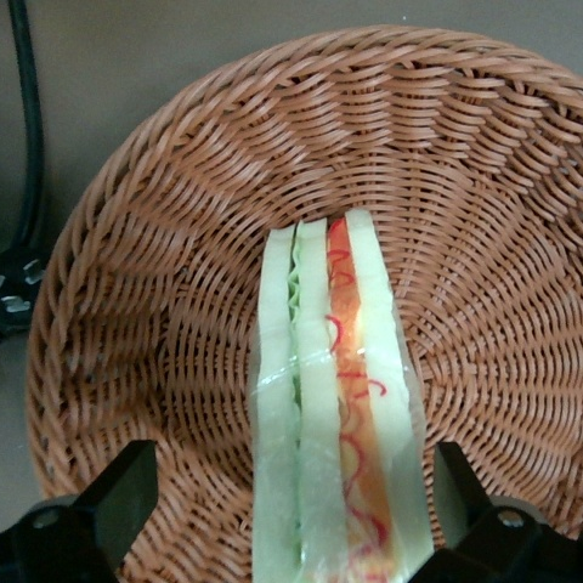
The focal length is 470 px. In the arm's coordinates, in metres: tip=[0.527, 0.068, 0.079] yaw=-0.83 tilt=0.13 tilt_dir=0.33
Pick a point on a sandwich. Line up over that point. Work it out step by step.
Sandwich: at (333, 401)
Where the gripper would land: (298, 448)
Error right in the image ≈ 0.012 m
Error up in the image ≈ 0.020 m
Image right, in the arm's axes = (cos(yaw), sin(yaw)) = (cos(-0.83), sin(-0.83)) = (0.675, -0.738)
Image up, in the arm's axes = (-sin(yaw), cos(yaw)) = (0.738, 0.675)
Move = error right · image right + error up · image up = 0.012 · (0.675, -0.738) + 0.020 · (0.738, 0.675) = (0.023, 0.005) m
Goal = tip + move = (0.527, 0.068) + (0.023, 0.005) = (0.550, 0.073) m
Distance to move = √(0.023² + 0.005²) = 0.024 m
Lined up to begin with (within 0.02 m)? 0.024 ≥ 0.02, so no
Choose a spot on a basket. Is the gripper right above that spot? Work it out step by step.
Basket: at (524, 243)
Where the gripper would land: (298, 448)
Error right in the image ≈ 0.110 m
Error up in the image ≈ 0.074 m
Image right, in the arm's axes = (cos(yaw), sin(yaw)) = (cos(-0.83), sin(-0.83)) = (0.675, -0.738)
Image up, in the arm's axes = (-sin(yaw), cos(yaw)) = (0.738, 0.675)
Move = error right · image right + error up · image up = 0.110 · (0.675, -0.738) + 0.074 · (0.738, 0.675) = (0.129, -0.031) m
Goal = tip + move = (0.527, 0.068) + (0.129, -0.031) = (0.656, 0.037) m
Distance to move = √(0.129² + (-0.031)²) = 0.133 m
Lined up (within 0.02 m)? 0.133 ≥ 0.02, so no
